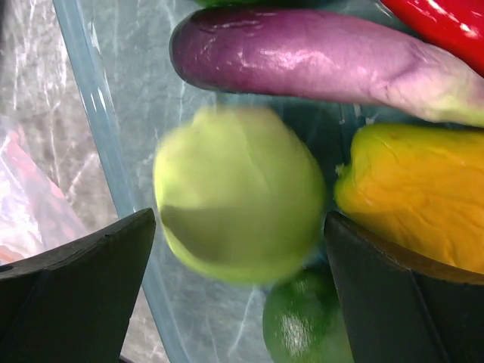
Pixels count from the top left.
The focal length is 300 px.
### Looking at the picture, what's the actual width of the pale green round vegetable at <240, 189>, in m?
Roughly 0.082 m.

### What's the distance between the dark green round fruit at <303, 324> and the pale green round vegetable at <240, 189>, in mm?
Roughly 89 mm.

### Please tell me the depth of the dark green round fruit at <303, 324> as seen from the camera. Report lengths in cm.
Roughly 16.2 cm.

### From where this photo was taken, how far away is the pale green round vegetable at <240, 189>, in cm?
Roughly 12.7 cm.

